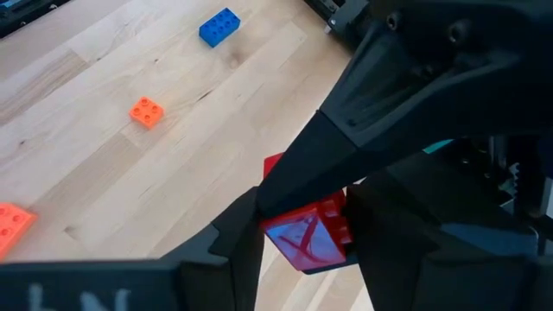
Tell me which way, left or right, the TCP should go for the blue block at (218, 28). From what I can see, left.
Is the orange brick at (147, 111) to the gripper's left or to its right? For the orange brick at (147, 111), it's left.
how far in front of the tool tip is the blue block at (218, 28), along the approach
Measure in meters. The blue block at (218, 28): 0.393m.
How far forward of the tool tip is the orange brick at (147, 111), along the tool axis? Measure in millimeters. About 281mm.
